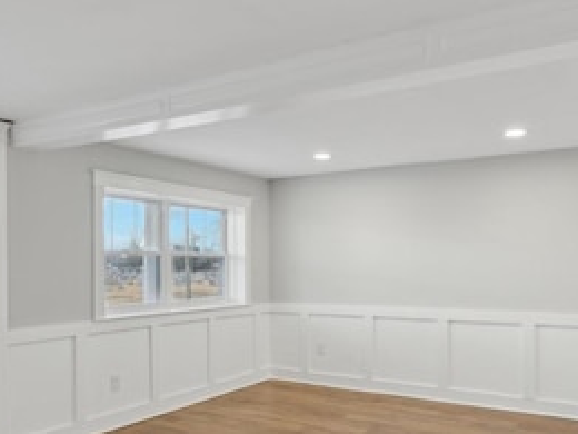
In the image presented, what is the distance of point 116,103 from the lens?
11.7ft

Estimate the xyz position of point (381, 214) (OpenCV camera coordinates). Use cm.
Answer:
(99, 1, 589)

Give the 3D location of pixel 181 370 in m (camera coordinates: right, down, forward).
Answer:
(-1.02, 1.48, 5.19)

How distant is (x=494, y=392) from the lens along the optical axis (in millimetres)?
5015

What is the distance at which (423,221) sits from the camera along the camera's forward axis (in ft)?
18.4

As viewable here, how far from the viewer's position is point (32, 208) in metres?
4.12

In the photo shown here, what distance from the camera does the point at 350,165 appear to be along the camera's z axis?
18.9 ft

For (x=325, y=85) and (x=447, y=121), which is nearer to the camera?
(x=325, y=85)

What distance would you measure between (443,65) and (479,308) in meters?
3.39

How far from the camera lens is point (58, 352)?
13.6ft

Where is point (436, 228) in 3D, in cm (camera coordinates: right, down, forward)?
(149, 14, 553)

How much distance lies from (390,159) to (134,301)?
2752mm

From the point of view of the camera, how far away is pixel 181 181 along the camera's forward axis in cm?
541

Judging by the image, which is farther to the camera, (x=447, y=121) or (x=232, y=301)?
(x=232, y=301)

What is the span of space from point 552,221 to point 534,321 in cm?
91

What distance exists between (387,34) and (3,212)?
287cm

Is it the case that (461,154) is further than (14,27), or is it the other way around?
(461,154)

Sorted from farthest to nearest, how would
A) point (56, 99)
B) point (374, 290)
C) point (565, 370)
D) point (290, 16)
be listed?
1. point (374, 290)
2. point (565, 370)
3. point (56, 99)
4. point (290, 16)

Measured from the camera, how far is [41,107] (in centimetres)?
372

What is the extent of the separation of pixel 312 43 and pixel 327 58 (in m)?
0.11

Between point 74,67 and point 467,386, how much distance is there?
432 centimetres

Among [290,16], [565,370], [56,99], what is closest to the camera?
[290,16]

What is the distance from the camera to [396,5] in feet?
7.53
